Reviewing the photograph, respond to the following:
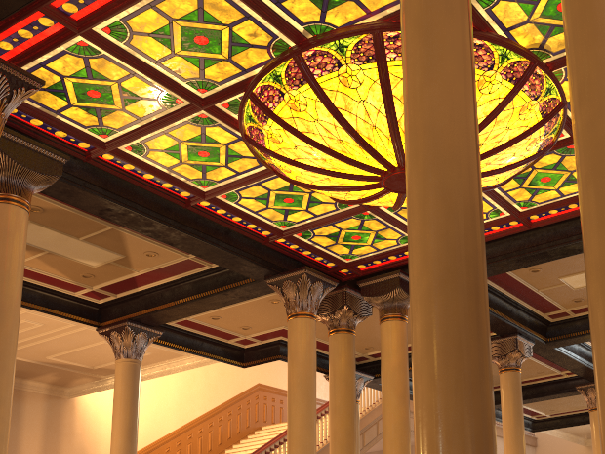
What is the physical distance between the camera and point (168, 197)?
950 cm

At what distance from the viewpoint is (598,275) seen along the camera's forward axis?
3146mm

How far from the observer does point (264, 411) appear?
21957 mm

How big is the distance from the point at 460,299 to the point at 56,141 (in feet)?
19.2

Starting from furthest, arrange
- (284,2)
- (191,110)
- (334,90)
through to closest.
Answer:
1. (191,110)
2. (334,90)
3. (284,2)

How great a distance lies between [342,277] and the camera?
11.6m

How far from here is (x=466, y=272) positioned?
3.61 meters

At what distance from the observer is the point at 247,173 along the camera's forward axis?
357 inches

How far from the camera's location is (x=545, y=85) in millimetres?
7246

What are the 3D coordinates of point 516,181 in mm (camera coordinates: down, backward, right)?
(-509, -9081, 2273)

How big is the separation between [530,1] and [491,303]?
6.40 meters

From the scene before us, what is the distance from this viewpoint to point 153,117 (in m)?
8.16

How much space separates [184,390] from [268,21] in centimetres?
1453

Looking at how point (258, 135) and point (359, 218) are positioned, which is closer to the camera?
point (258, 135)

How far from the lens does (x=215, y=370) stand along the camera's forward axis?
69.0 feet

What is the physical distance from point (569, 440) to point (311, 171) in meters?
18.7

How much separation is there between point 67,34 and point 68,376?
433 inches

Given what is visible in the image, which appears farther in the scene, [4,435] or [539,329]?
[539,329]

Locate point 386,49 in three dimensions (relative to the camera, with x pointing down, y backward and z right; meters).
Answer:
(-1.35, -6.82, 0.64)

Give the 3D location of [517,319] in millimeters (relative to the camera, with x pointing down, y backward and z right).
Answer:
(1393, -12833, 3319)

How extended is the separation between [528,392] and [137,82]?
12475 mm

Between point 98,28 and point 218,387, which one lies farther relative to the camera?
point 218,387

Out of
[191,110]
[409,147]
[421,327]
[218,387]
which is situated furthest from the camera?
[218,387]
